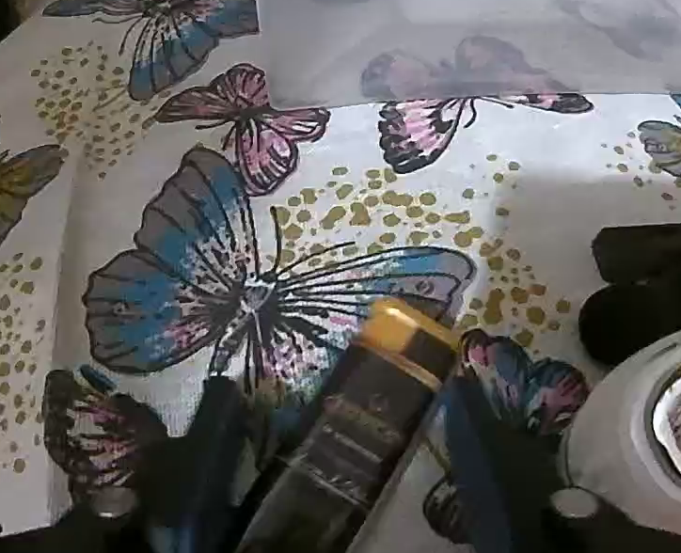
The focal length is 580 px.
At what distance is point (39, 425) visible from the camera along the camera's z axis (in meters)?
0.117

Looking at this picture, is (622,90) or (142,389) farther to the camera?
(622,90)

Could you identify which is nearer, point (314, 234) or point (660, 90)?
point (314, 234)

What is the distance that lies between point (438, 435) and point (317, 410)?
0.027 metres

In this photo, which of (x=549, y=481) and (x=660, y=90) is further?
(x=660, y=90)

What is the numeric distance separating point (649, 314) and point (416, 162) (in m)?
0.079

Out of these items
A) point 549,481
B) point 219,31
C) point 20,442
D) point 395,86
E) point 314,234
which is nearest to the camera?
point 549,481

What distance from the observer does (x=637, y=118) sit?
0.181 m

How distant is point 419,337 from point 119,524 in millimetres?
74

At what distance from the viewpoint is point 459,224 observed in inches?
6.05

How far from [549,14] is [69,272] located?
0.157 metres

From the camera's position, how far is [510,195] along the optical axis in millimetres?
160

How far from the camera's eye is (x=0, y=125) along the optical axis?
0.175 m

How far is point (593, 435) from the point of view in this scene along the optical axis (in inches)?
3.76

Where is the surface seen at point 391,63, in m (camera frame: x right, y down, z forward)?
(0.015, -0.064, 0.164)

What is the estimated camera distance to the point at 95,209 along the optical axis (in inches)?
5.99

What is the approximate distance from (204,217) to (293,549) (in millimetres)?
89

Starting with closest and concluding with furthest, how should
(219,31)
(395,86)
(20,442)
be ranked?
1. (20,442)
2. (395,86)
3. (219,31)

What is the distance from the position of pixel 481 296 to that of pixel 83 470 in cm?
10.3

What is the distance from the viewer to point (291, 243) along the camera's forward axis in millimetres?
148

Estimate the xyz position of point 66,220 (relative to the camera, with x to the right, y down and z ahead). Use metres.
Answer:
(-0.077, -0.015, 0.150)

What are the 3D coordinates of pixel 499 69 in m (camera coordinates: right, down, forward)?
(0.051, -0.066, 0.172)

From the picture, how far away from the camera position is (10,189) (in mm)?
158
